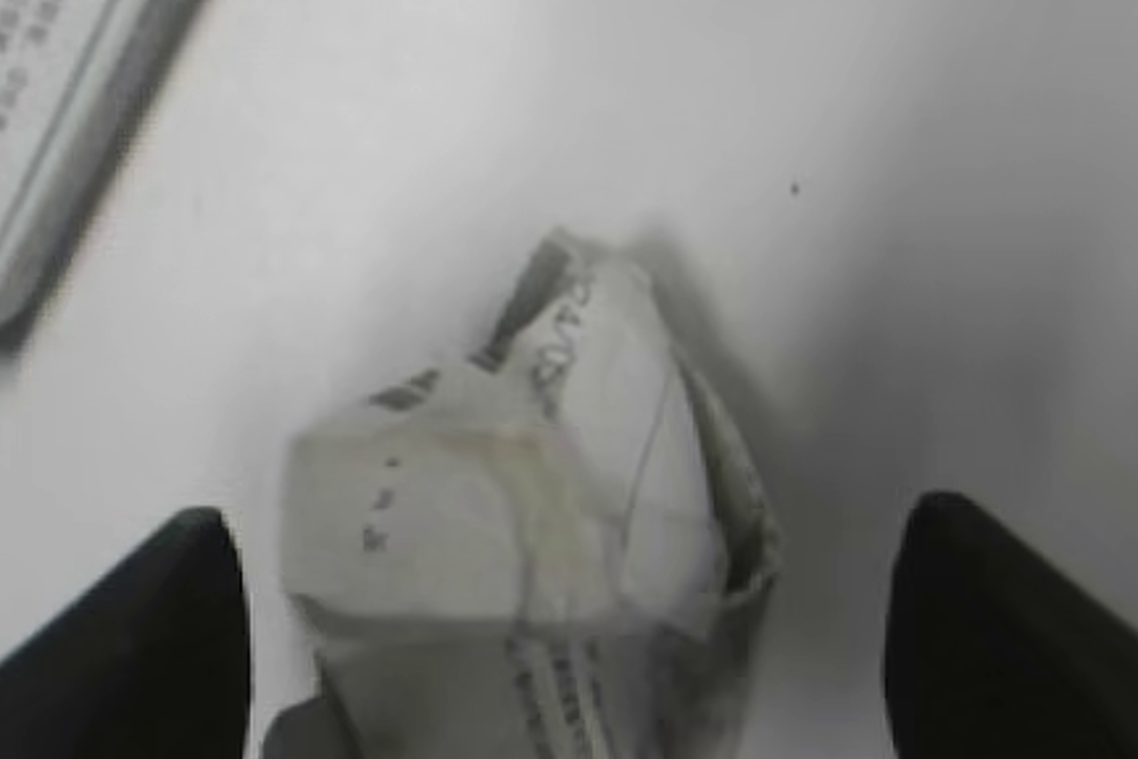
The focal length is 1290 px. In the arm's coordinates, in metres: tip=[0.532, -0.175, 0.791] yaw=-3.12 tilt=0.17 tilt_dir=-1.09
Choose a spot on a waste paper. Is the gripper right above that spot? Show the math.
Waste paper: at (530, 623)
Spot straight below the gripper: (571, 604)
Offset right in the picture: about -0.003 m
Offset up in the picture: about 0.006 m
Picture right, in the arm's axes = (cos(yaw), sin(yaw)) = (cos(-3.12), sin(-3.12)) = (-1.000, -0.022)
Picture up, in the arm's axes = (-sin(yaw), cos(yaw)) = (0.022, -1.000)
Move = offset right * picture right + offset up * picture up = -0.003 * (-1.000, -0.022) + 0.006 * (0.022, -1.000) = (0.003, -0.006) m
Goal = tip + move = (0.532, -0.175) + (0.003, -0.006) = (0.535, -0.181) m
Distance to move = sqrt(0.003^2 + (-0.006)^2) = 0.007 m
Lined up (within 0.02 m)? 0.007 < 0.02, so yes
